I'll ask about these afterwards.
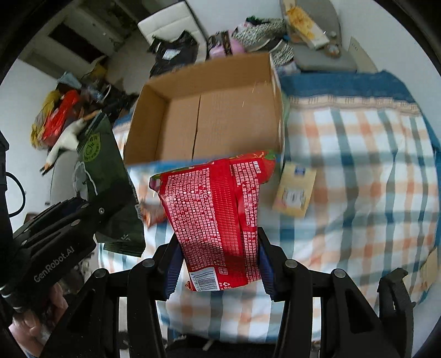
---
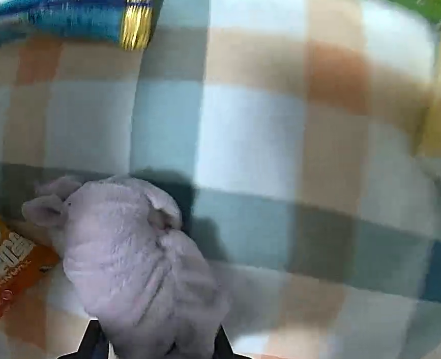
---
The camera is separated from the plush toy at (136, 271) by 0.091 m.
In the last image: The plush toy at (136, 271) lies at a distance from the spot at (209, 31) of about 0.115 m.
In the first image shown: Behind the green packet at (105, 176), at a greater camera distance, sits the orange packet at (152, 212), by 0.263 m.
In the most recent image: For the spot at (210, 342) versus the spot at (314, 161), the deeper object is the spot at (314, 161).
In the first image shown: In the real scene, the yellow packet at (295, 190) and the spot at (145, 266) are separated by 0.295 m, point to point.
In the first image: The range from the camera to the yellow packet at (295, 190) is 0.301 m.
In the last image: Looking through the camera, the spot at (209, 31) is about 0.142 m away.
